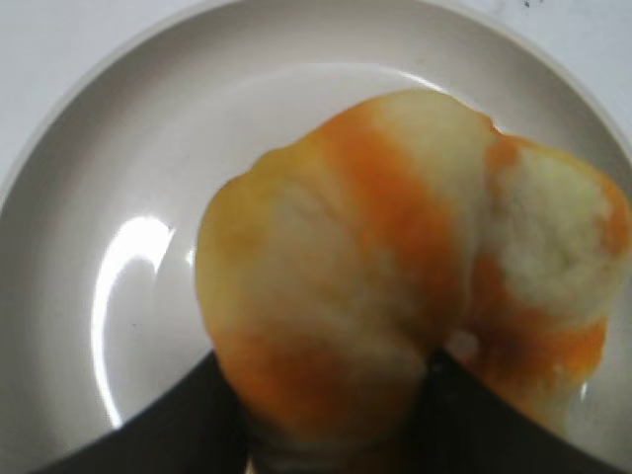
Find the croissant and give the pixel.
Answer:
(395,267)

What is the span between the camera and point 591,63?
0.605 ft

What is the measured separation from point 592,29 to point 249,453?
0.624 feet

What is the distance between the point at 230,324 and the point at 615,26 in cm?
18.8

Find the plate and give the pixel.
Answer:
(118, 177)

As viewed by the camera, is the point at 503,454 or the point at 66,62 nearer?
the point at 503,454

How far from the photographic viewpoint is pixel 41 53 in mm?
181

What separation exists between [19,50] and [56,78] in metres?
0.018

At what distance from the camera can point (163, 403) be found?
79 mm

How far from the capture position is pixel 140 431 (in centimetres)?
7.1

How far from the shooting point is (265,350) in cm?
8.7

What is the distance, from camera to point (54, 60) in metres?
0.181

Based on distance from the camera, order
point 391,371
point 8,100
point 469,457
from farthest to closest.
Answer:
point 8,100 > point 391,371 > point 469,457

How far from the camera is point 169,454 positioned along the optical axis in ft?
0.211

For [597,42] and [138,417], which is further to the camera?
[597,42]

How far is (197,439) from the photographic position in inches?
2.71

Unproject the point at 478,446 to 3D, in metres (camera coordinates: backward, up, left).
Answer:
(-0.067, -0.031, -0.022)

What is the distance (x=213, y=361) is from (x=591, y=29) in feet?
0.606

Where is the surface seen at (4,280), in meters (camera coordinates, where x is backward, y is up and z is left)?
(-0.144, -0.017, 0.093)
